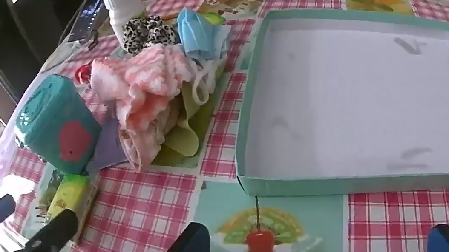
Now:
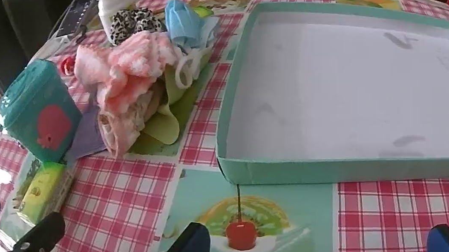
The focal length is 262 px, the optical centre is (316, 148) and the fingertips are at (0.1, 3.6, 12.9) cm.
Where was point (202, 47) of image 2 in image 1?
[217, 59]
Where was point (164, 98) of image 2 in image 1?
[182, 112]
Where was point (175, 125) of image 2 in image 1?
[194, 138]
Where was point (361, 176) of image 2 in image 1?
[370, 189]
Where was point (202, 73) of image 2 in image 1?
[217, 85]
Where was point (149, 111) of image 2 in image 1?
[168, 125]
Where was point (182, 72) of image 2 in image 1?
[199, 87]
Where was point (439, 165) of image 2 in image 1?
[443, 178]
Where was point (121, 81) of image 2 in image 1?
[141, 99]
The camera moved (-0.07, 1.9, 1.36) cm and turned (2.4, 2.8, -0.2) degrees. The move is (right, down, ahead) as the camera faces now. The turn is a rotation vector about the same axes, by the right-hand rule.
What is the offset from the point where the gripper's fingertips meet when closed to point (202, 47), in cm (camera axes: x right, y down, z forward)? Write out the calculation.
Match in image 1: (217, 59)
Lens distortion: too large to triangulate
Depth by eye ~ 23.3 cm
Right of the camera ~ -11.4 cm
Down from the camera ~ -10.2 cm
Offset = (right, down, depth) - fingertips = (-11.4, -10.2, 23.3) - (0.1, 3.6, 12.9) = (-11.5, -13.8, 10.4) cm
If I closed now, would that point be between the fingertips? no
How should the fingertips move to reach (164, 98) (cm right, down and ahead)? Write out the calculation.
Match in image 1: (182, 112)
Lens distortion: too large to triangulate
Depth by eye ~ 19.5 cm
Right of the camera ~ -13.0 cm
Down from the camera ~ -4.3 cm
Offset = (right, down, depth) - fingertips = (-13.0, -4.3, 19.5) - (0.1, 3.6, 12.9) = (-13.1, -7.9, 6.6) cm
If I closed now, would that point be between the fingertips? no
